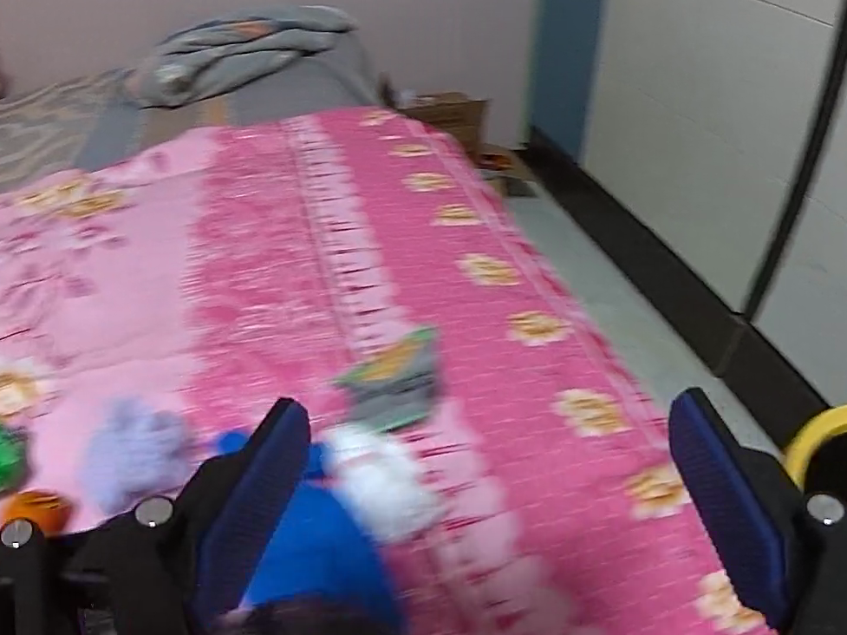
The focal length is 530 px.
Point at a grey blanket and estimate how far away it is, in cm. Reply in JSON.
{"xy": [255, 52], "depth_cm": 105.4}
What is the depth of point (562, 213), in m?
1.748
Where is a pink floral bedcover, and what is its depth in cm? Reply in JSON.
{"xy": [333, 225], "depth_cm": 51.3}
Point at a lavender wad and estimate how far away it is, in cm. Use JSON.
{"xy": [133, 452], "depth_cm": 23.6}
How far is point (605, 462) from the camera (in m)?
0.321
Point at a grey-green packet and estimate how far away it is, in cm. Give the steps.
Position in the image: (402, 374)
Opposite edges: (383, 349), (405, 427)
Apparent span = √((405 - 383)² + (427 - 349)²) = 81 px
True span ≈ 5.0 cm
Depth = focal length · true span / apparent span = 530 · 5.0 / 81 = 32.7 cm
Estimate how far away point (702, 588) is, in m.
0.244
